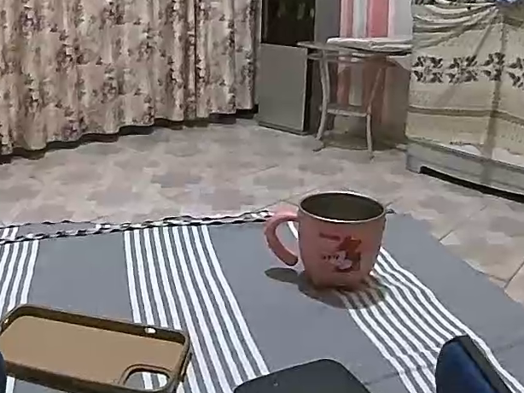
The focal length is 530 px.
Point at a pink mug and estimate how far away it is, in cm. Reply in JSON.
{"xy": [338, 239], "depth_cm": 43.0}
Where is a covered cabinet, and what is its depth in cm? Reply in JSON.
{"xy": [491, 98], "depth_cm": 194.8}
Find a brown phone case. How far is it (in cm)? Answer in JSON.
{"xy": [90, 354], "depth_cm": 35.9}
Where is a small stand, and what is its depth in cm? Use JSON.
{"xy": [347, 110], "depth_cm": 273.2}
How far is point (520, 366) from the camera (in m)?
0.338
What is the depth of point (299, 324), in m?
0.406
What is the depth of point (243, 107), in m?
3.239
